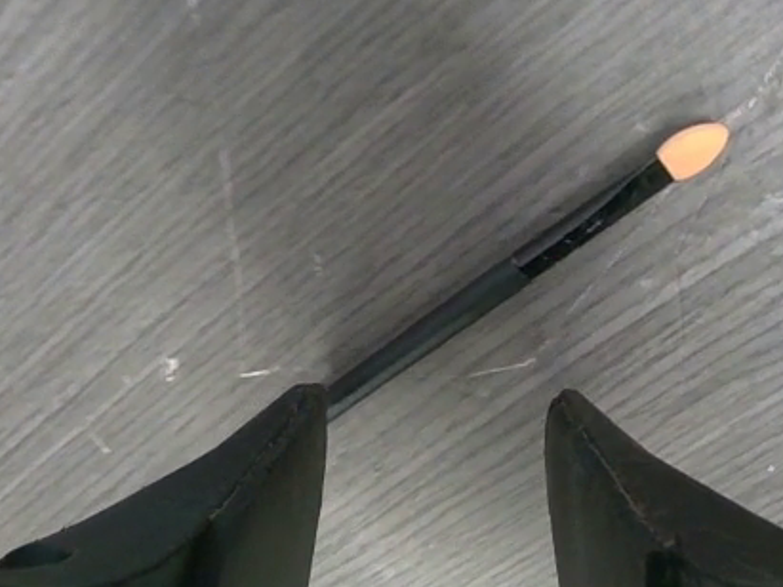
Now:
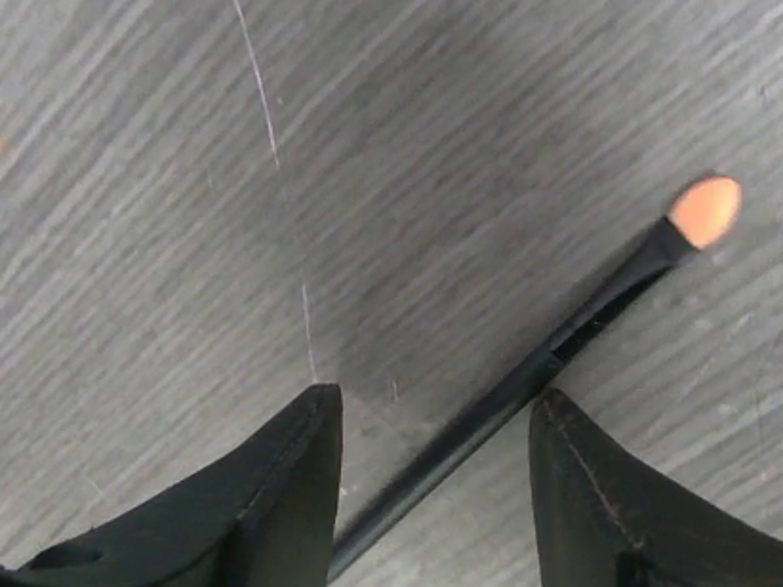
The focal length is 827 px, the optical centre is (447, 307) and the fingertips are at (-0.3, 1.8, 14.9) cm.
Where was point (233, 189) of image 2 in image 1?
[149, 47]
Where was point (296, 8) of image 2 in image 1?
out of view
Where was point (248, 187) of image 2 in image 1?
[165, 45]
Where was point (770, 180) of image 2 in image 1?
[697, 44]
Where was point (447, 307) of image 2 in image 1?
[372, 175]
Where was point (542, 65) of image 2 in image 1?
out of view
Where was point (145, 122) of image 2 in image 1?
out of view
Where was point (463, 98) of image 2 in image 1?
out of view
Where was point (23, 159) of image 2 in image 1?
out of view
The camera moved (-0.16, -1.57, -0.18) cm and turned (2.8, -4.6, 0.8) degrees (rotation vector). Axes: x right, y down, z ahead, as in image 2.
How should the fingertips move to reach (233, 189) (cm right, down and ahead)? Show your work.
Same point in image 1: (149, 47)
Lens distortion: small
Without the rotation = (149, 47) rotated by (-2.8, 4.6, -0.8) degrees = (222, 100)
Parallax in y = 100 - 189 = -89 px
Pixels from centre = 100 - 307 = -207 px
Depth = (focal length * move down - pixels from centre * move ahead) / parallax = (827 * (-1.57) - (-207) * (-0.18)) / (-89) = (-1298.39 - 37.26) / (-89) = -1335.65 / (-89) = 15.0 cm
Right of the camera = (x - centre x) * depth / focal length = (233 - 447) * 15.0 / 827 = -3.9 cm
Down from the camera = (y - centre y) * depth / focal length = (189 - 307) * 15.0 / 827 = -2.1 cm
Offset = (right, down, depth) - fingertips = (-3.9, -2.1, 15.0) - (-0.3, 1.8, 14.9) = (-3.6, -3.9, 0.1) cm
Between the fingers? no
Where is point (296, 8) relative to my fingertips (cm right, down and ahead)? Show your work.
Same point in image 1: out of view, so can't triangulate
Depth by eye ~ 13.5 cm
Right of the camera = (x - centre x) * depth / focal length = (296 - 447) * 13.5 / 827 = -2.5 cm
Down from the camera = (y - centre y) * depth / focal length = (8 - 307) * 13.5 / 827 = -4.9 cm
Offset = (right, down, depth) - fingertips = (-2.5, -4.9, 13.5) - (-0.3, 1.8, 14.9) = (-2.2, -6.7, -1.4) cm
Between the fingers? no
